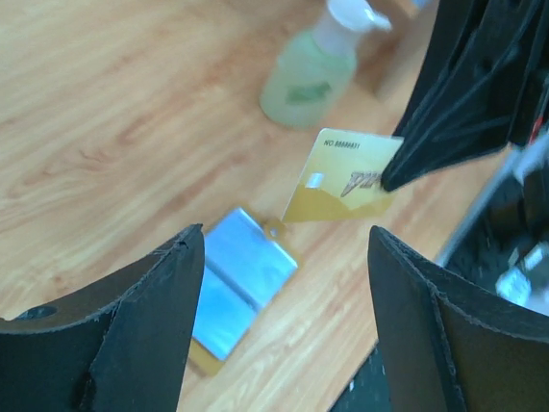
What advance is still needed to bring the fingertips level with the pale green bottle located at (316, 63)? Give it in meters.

0.288

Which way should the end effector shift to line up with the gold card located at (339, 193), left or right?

right

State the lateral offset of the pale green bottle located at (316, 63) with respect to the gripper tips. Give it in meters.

0.029 to the right

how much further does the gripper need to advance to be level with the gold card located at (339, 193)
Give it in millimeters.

56

